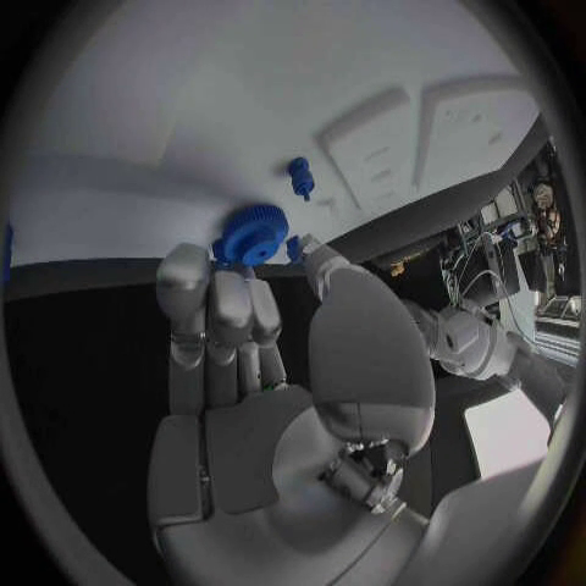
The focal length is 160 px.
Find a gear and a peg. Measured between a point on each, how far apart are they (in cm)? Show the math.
Gear: pixel (254, 236), depth ≈ 12.7 cm
Peg: pixel (302, 177), depth ≈ 8.6 cm
Difference in the image plane ≈ 3.9 cm
Depth difference = 12.7 - 8.6 = 4.1 cm
Total distance = √(difference in the image plane² + depth difference²) = √(3.9² + 4.1²) = 5.7 cm
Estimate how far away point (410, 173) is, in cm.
10.6
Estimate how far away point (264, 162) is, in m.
0.083
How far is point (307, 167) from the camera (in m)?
0.087
